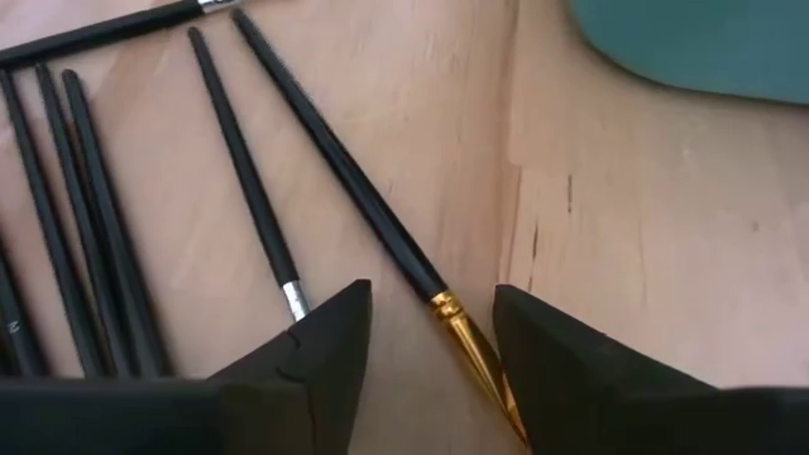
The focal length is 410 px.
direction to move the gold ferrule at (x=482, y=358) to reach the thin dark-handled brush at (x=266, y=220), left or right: left
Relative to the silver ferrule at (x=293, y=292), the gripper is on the right.
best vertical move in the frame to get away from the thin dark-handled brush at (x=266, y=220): down
